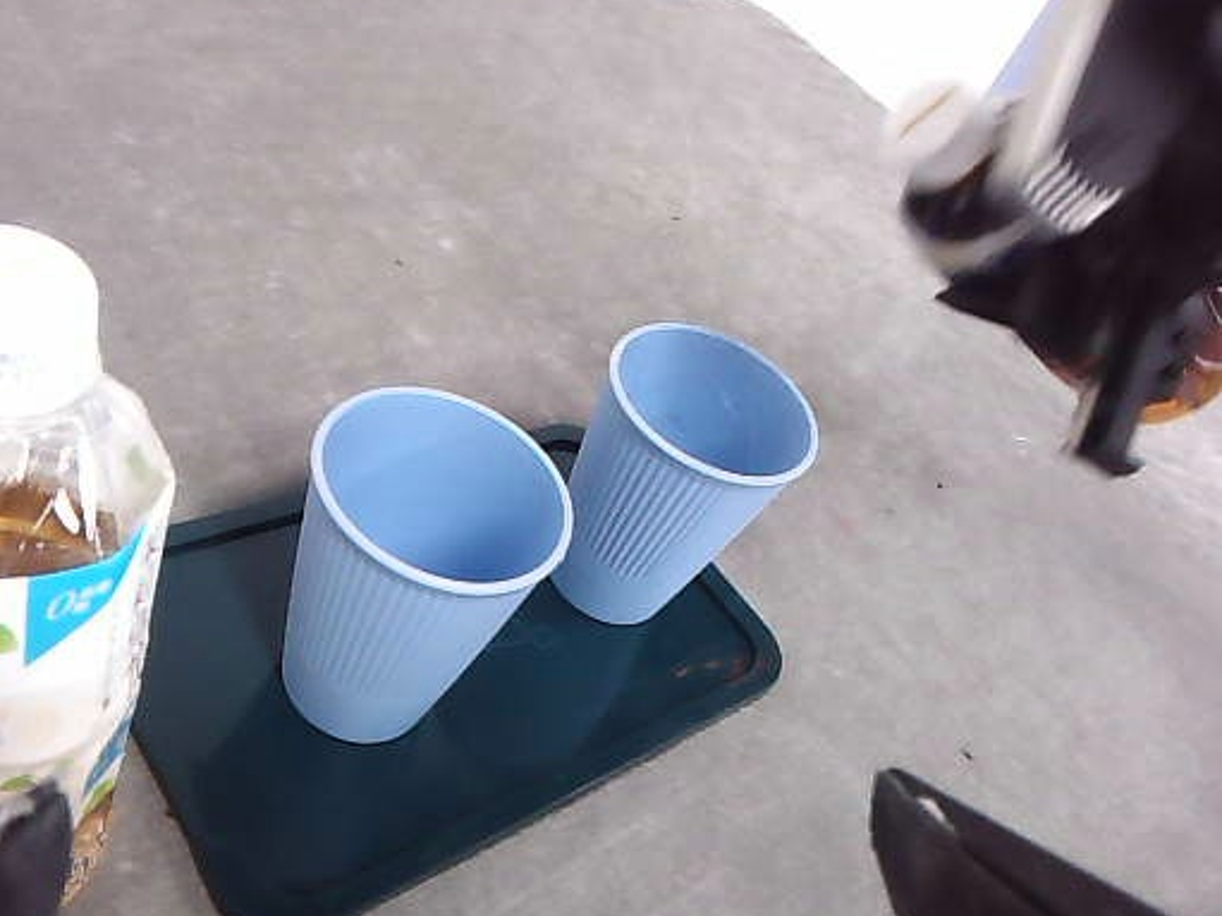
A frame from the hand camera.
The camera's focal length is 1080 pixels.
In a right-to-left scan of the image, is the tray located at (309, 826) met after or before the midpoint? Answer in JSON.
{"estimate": "after"}
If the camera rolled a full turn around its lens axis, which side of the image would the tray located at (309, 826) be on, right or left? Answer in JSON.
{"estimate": "left"}
